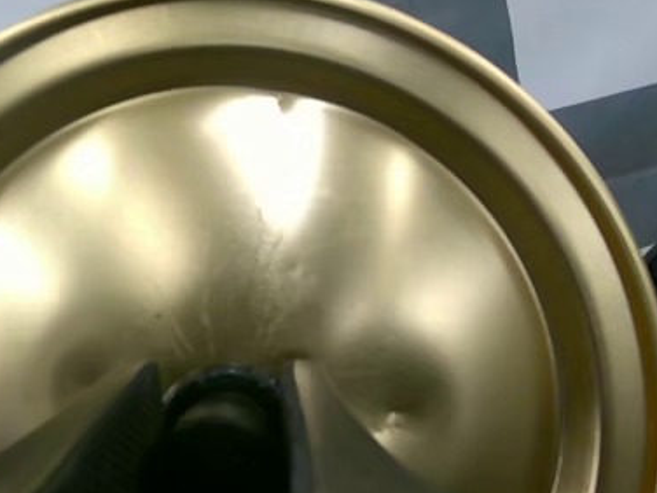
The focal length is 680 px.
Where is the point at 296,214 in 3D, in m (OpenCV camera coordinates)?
(-0.007, -0.007, 0.152)

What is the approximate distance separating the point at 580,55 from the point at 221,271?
1.765 feet

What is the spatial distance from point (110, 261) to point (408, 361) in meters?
0.07

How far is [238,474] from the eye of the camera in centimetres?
11.0

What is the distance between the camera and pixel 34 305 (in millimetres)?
147

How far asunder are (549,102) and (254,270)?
0.52 m

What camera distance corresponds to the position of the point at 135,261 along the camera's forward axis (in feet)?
0.49

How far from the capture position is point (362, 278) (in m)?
0.15

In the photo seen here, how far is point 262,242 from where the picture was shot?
15.1cm

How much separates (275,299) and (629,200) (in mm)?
582

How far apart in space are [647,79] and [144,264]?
0.58 metres

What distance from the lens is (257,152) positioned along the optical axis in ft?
0.50

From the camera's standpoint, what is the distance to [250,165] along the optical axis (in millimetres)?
151

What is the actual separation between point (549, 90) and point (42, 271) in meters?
0.54

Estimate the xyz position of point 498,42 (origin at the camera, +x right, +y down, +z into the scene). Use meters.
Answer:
(0.147, -0.176, 0.586)

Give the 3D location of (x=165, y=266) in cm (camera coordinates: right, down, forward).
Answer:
(-3.6, 0.4, 14.9)

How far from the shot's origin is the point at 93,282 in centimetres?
14.7

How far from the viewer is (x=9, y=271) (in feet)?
0.48
